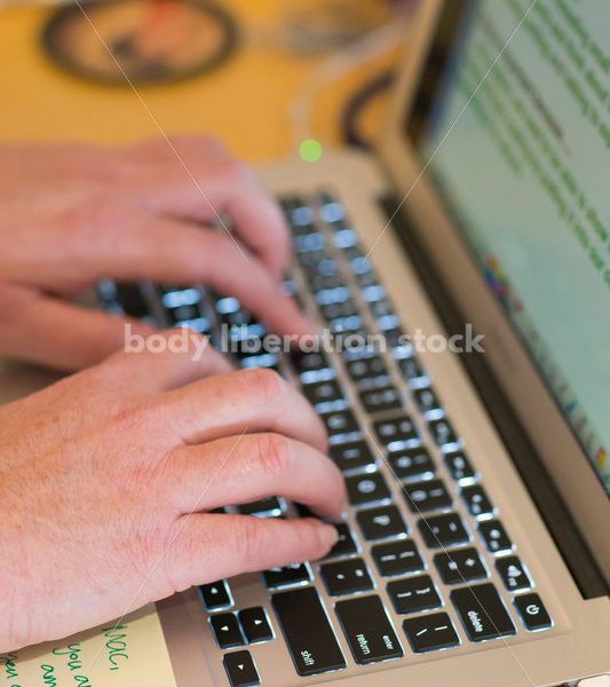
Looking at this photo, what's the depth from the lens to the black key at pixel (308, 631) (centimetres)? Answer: From the viewpoint of this photo, the black key at pixel (308, 631) is 44.2 centimetres away.
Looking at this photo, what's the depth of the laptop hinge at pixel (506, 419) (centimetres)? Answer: From the viewpoint of this photo, the laptop hinge at pixel (506, 419) is 51.4 centimetres away.
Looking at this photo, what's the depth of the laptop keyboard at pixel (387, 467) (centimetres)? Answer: From the viewpoint of this photo, the laptop keyboard at pixel (387, 467) is 49.3 centimetres away.
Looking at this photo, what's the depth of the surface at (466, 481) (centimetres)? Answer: From the viewpoint of this photo, the surface at (466, 481) is 48.8 centimetres away.
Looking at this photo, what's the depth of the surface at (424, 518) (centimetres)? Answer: From the viewpoint of this photo, the surface at (424, 518) is 47.5 centimetres away.
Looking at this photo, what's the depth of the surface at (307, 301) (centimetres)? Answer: From the viewpoint of this photo, the surface at (307, 301) is 56.3 centimetres away.
